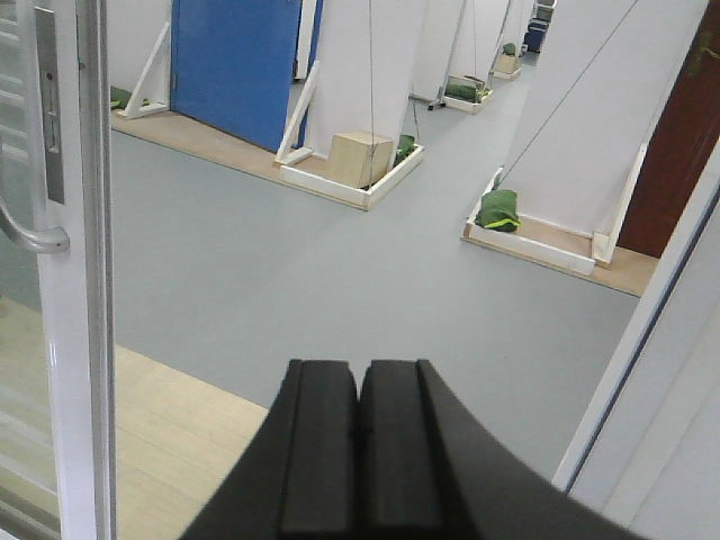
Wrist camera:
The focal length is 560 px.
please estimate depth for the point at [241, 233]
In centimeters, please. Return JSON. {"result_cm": 237.7}
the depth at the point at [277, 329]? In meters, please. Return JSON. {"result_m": 1.831}
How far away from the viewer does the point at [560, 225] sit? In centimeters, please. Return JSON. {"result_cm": 300.4}
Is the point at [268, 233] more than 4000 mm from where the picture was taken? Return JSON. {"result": false}
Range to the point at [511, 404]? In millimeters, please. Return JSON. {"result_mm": 1717}
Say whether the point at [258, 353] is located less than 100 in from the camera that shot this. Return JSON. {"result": true}
